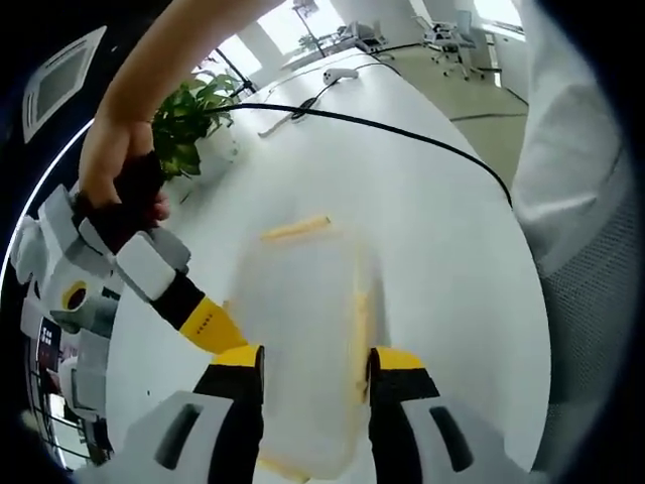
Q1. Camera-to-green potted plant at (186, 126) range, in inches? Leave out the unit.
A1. 15.0

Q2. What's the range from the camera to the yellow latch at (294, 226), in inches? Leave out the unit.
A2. 10.9

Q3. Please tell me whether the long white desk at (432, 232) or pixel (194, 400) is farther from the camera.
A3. long white desk at (432, 232)

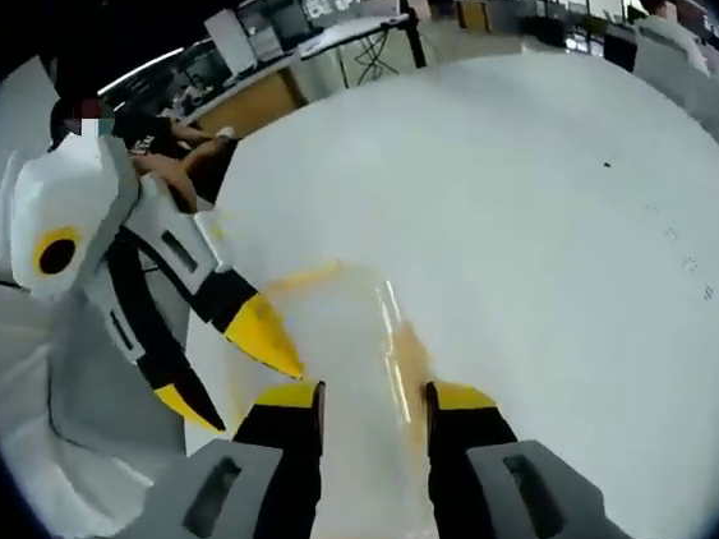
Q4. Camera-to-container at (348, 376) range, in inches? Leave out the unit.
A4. 8.1

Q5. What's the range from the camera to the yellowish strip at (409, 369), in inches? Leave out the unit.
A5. 7.6

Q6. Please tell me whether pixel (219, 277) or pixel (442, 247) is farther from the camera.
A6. pixel (442, 247)

